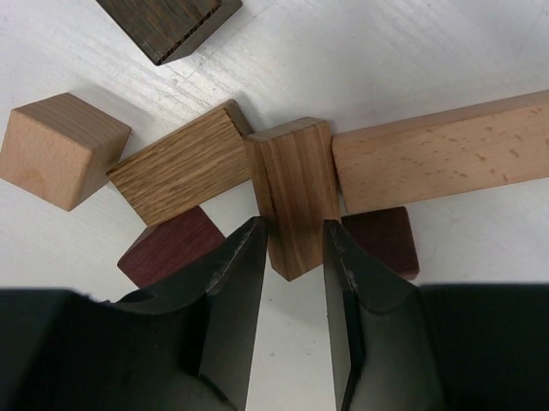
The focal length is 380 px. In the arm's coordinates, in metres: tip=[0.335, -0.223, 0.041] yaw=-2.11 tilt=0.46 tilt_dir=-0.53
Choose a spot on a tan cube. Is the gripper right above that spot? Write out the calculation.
Tan cube: pixel (61, 145)
Going straight down, the gripper lands at: (294, 226)
Gap right in the picture ~ -0.081 m
Gap up in the picture ~ 0.034 m
Picture right, in the arm's axes = (cos(yaw), sin(yaw)) = (cos(-2.11), sin(-2.11)) = (-0.513, -0.858)
Picture up, in the arm's axes = (-sin(yaw), cos(yaw)) = (0.858, -0.513)
Move = gap right * picture right + gap up * picture up = -0.081 * (-0.513, -0.858) + 0.034 * (0.858, -0.513) = (0.071, 0.052) m
Goal = tip + move = (0.335, -0.223) + (0.071, 0.052) = (0.406, -0.171) m
Distance to move = sqrt(0.071**2 + 0.052**2) = 0.088 m
Lined up (within 0.02 m)? 0.088 >= 0.02, so no
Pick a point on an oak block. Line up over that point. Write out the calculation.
Oak block: pixel (291, 163)
Going straight down, the gripper lands at: (294, 226)
Gap right in the picture ~ -0.001 m
Gap up in the picture ~ 0.027 m
Picture right, in the arm's axes = (cos(yaw), sin(yaw)) = (cos(-2.11), sin(-2.11)) = (-0.513, -0.858)
Picture up, in the arm's axes = (-sin(yaw), cos(yaw)) = (0.858, -0.513)
Move = gap right * picture right + gap up * picture up = -0.001 * (-0.513, -0.858) + 0.027 * (0.858, -0.513) = (0.024, -0.013) m
Goal = tip + move = (0.335, -0.223) + (0.024, -0.013) = (0.359, -0.236) m
Distance to move = sqrt(0.024**2 + (-0.013)**2) = 0.027 m
Lined up to begin with (within 0.02 m)? 0.027 >= 0.02, so no
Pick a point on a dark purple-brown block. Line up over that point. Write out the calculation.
Dark purple-brown block: pixel (168, 245)
Going straight down, the gripper lands at: (294, 226)
Gap right in the picture ~ -0.056 m
Gap up in the picture ~ -0.016 m
Picture right, in the arm's axes = (cos(yaw), sin(yaw)) = (cos(-2.11), sin(-2.11)) = (-0.513, -0.858)
Picture up, in the arm's axes = (-sin(yaw), cos(yaw)) = (0.858, -0.513)
Move = gap right * picture right + gap up * picture up = -0.056 * (-0.513, -0.858) + (-0.016) * (0.858, -0.513) = (0.015, 0.056) m
Goal = tip + move = (0.335, -0.223) + (0.015, 0.056) = (0.350, -0.167) m
Distance to move = sqrt(0.015**2 + 0.056**2) = 0.058 m
Lined up to begin with (within 0.02 m)? 0.058 >= 0.02, so no
